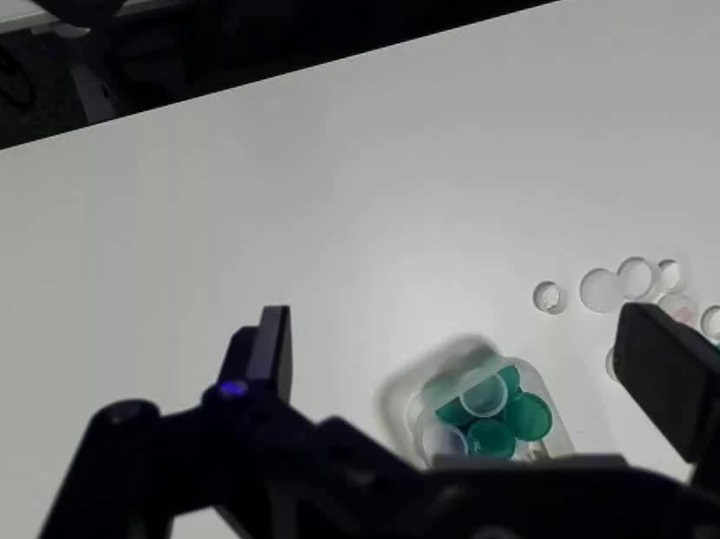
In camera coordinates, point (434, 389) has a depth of 526 millimeters.
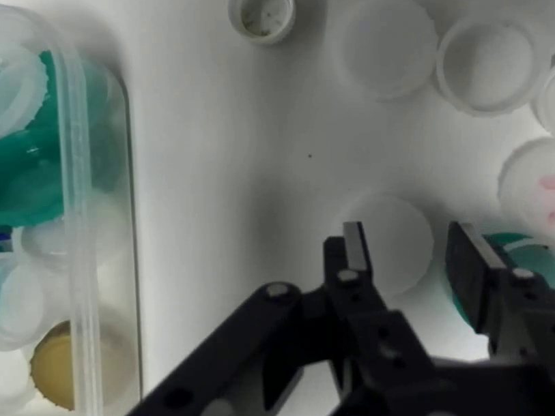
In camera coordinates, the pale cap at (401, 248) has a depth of 178 millimeters.
